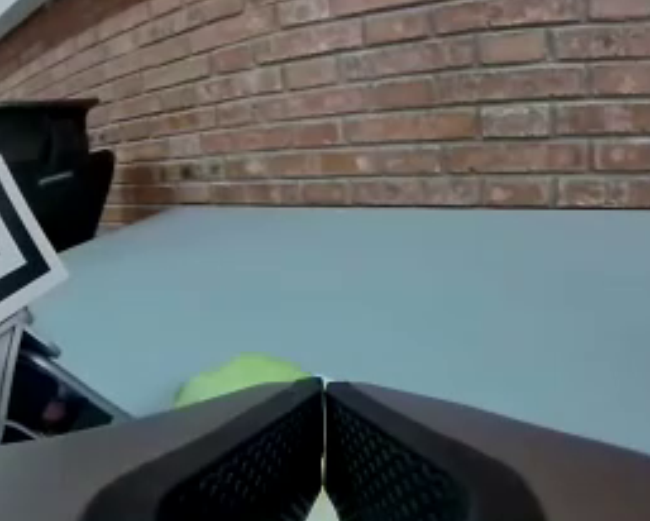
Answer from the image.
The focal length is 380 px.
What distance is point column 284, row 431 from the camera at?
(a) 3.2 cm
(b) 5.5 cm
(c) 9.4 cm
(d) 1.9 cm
(c) 9.4 cm
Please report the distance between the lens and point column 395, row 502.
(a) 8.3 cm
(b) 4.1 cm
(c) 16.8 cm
(a) 8.3 cm
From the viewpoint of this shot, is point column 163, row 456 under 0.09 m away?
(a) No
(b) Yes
(b) Yes
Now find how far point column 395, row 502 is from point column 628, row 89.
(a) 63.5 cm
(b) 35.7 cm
(a) 63.5 cm
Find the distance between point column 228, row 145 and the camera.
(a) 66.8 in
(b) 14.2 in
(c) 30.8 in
(c) 30.8 in
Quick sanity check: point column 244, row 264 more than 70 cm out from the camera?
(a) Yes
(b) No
(b) No
